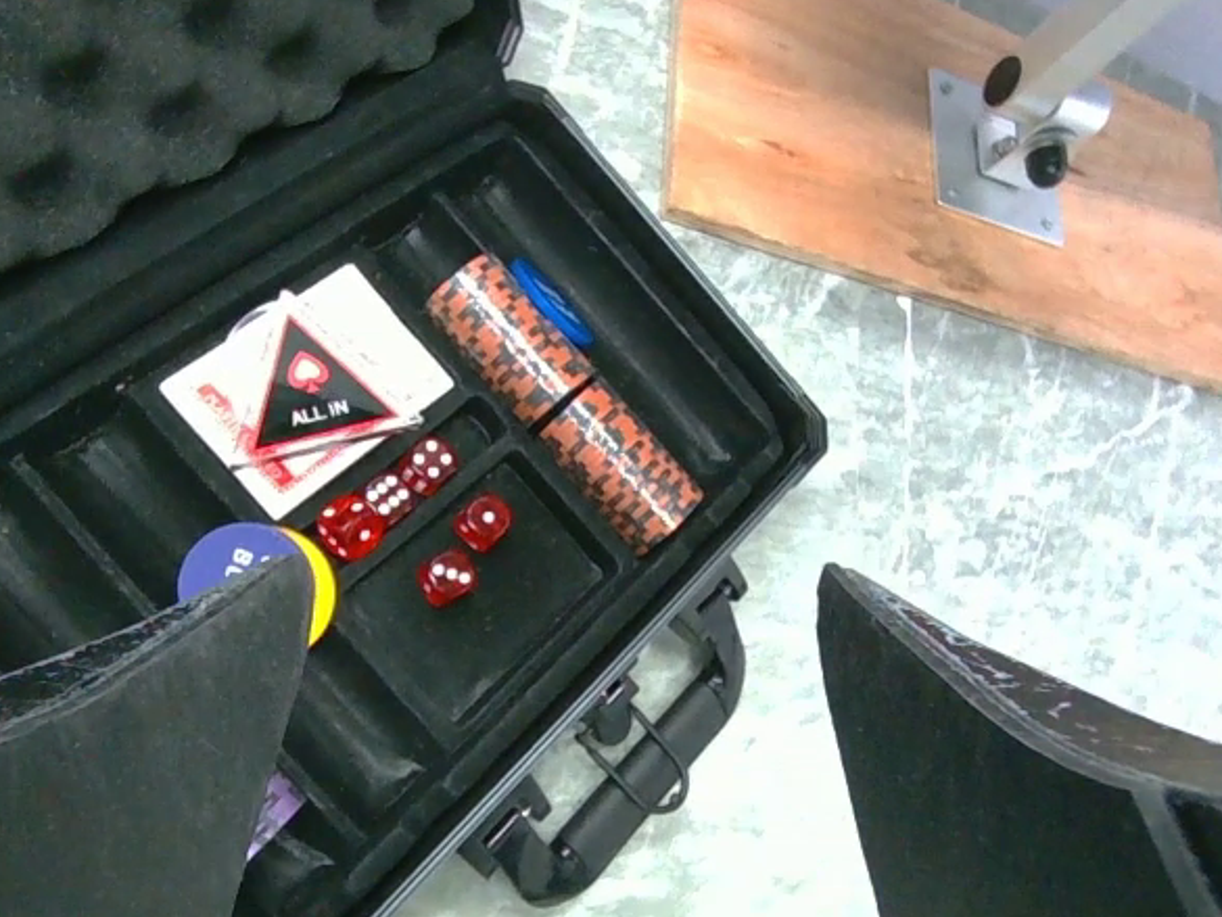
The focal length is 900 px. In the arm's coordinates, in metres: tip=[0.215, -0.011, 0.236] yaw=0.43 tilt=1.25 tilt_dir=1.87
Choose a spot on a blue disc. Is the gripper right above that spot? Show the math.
Blue disc: pixel (529, 276)
Spot straight below the gripper: (362, 692)
Offset right in the image ~ 0.052 m
Offset up in the image ~ 0.179 m
Image right, in the arm's axes = (cos(yaw), sin(yaw)) = (cos(0.43), sin(0.43)) = (0.909, 0.417)
Image up, in the arm's axes = (-sin(yaw), cos(yaw)) = (-0.417, 0.909)
Move = offset right * image right + offset up * image up = 0.052 * (0.909, 0.417) + 0.179 * (-0.417, 0.909) = (-0.027, 0.184) m
Goal = tip + move = (0.215, -0.011) + (-0.027, 0.184) = (0.188, 0.173) m
Length of the move = sqrt((-0.027)**2 + 0.184**2) = 0.186 m
Lined up (within 0.02 m)? 0.186 >= 0.02, so no
